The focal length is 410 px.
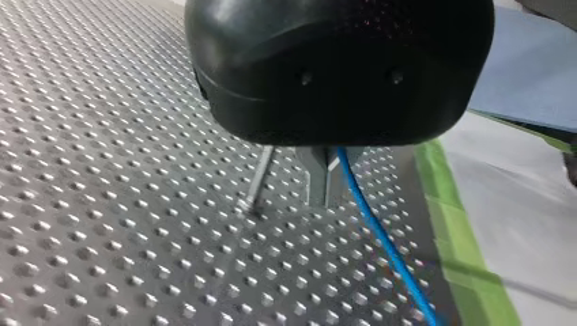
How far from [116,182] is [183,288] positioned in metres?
0.10

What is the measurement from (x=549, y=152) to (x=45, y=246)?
728mm

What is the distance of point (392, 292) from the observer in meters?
0.27

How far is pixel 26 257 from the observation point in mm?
210

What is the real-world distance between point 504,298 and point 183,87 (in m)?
0.35

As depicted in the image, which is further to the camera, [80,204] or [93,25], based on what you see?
[93,25]

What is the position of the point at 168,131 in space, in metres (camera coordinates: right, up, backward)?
(-0.105, 0.038, -0.348)

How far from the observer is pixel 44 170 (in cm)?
26.5

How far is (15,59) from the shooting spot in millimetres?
366

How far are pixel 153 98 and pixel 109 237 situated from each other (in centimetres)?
18.5

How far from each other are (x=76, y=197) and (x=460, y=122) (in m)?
0.55

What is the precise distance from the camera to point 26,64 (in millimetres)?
364

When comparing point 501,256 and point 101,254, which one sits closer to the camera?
point 101,254

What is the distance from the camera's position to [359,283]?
27.1cm

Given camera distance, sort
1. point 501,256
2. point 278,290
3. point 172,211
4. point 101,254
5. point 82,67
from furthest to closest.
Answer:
point 82,67 > point 501,256 > point 172,211 > point 278,290 > point 101,254

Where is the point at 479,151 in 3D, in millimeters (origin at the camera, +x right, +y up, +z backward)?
(253, 33, -563)

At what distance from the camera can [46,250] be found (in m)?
0.22

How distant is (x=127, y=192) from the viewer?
27.4 centimetres

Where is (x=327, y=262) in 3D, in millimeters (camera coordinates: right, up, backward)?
(23, -58, -277)

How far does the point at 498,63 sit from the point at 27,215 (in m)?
0.88

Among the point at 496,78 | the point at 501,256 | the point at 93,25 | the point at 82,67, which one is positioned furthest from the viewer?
the point at 496,78

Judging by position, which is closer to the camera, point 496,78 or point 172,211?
point 172,211

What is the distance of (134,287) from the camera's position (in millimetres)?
215
